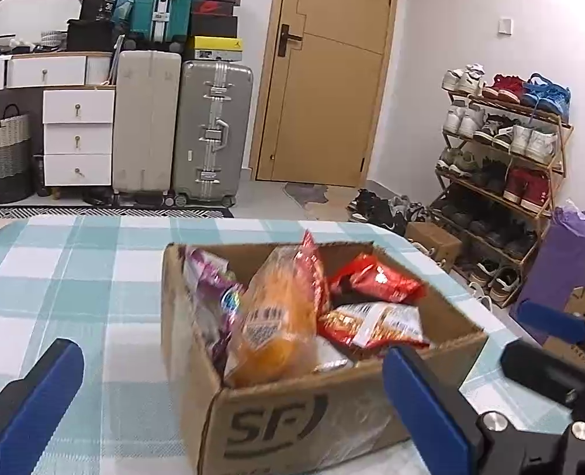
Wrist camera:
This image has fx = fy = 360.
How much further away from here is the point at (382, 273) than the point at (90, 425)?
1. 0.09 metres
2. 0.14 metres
1.
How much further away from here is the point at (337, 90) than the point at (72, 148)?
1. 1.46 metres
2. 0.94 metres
2.
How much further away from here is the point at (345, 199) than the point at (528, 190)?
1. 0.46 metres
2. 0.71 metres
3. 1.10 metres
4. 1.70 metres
3.
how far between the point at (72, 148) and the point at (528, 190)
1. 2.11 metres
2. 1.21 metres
1.
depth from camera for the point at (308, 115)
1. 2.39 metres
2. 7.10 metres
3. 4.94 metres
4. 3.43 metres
1.
